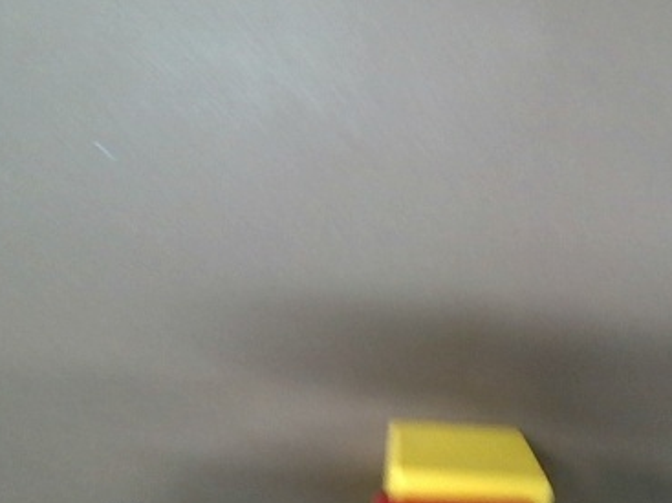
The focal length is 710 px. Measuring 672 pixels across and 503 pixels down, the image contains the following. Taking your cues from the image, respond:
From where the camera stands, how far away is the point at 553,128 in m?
0.25

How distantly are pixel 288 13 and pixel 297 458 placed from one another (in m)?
0.16

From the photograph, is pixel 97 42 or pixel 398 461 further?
pixel 97 42

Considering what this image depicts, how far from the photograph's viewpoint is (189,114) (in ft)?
0.85

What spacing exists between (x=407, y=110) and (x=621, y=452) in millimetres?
152

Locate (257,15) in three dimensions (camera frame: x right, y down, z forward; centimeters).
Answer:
(-2.7, -8.4, 25.5)

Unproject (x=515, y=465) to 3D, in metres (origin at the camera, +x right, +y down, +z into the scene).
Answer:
(0.061, 0.073, 0.235)

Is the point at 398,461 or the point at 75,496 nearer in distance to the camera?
the point at 398,461

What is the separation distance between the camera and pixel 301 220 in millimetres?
261

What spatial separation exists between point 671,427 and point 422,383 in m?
0.10

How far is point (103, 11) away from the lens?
0.26 m

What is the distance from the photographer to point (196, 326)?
0.879ft

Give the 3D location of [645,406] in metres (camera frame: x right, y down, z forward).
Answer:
(0.117, 0.059, 0.258)

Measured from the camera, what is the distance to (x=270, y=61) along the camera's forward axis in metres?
0.26

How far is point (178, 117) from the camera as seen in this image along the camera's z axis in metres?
0.26

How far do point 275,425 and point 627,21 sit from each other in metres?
0.20

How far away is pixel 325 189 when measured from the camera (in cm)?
25.9

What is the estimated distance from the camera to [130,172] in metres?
0.26

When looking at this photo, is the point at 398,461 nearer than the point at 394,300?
Yes

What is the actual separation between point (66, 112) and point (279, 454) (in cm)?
14.7

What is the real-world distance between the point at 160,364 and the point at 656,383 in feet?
0.61
